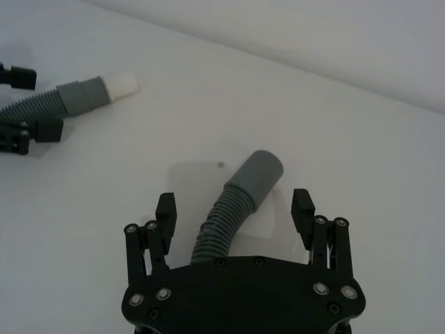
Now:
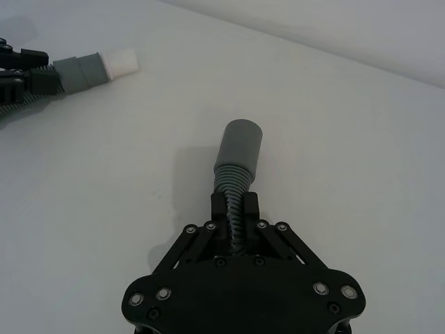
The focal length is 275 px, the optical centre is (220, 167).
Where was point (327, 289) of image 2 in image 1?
on the gripper
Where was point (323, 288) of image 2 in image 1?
on the gripper
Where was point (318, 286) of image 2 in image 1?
on the gripper
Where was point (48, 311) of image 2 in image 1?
out of view
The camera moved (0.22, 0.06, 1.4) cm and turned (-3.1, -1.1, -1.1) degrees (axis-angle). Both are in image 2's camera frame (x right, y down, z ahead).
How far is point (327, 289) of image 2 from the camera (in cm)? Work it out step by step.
Match in image 1: it moves with the camera, so can't triangulate
Depth ~ 10.3 cm
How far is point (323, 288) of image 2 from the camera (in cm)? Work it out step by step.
Match in image 1: it moves with the camera, so can't triangulate
Depth ~ 10.4 cm
